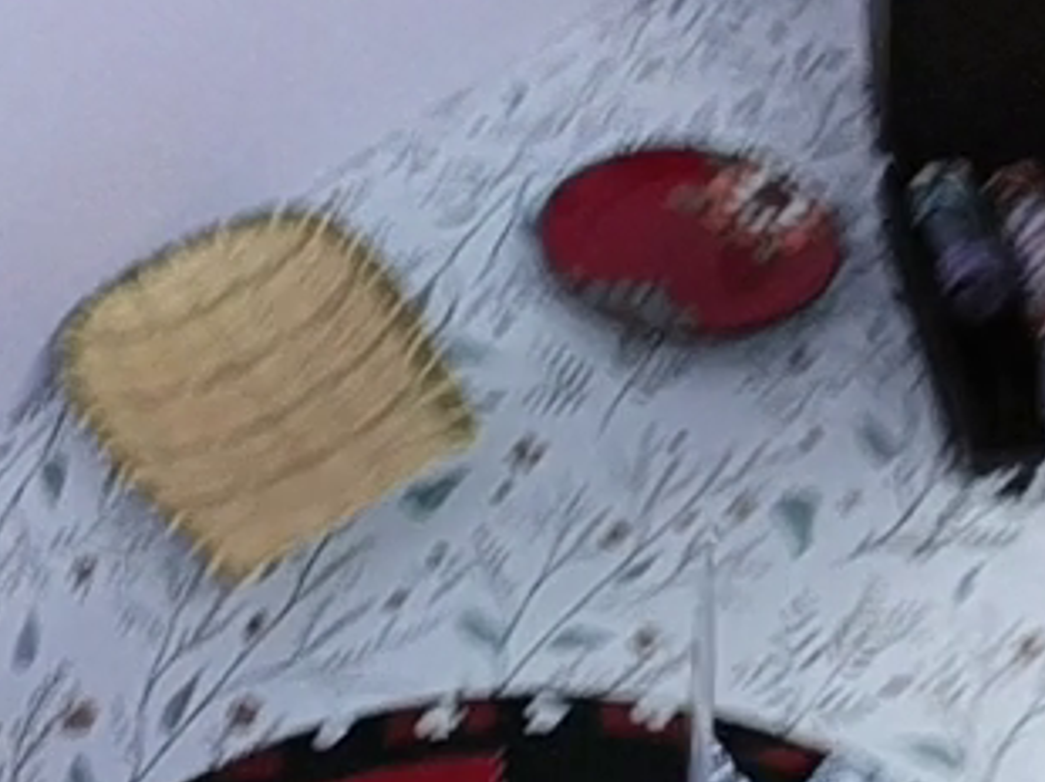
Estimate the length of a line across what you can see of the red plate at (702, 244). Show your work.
Physical size ≈ 15.3 cm
Edge pixels: (544, 241), (837, 241)
Size in the image = 837 - 544 = 293 px
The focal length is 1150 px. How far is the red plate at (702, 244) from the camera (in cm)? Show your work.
Depth = focal length * physical size / size in the image = 1150 * 15.3 / 293 = 60.1 cm
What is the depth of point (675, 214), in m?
0.61
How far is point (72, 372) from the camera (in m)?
0.49
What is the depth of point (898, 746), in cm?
43.4
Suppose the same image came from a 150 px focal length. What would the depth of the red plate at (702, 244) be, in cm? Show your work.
Depth = focal length * physical size / size in the image = 150 * 15.3 / 293 = 7.8 cm
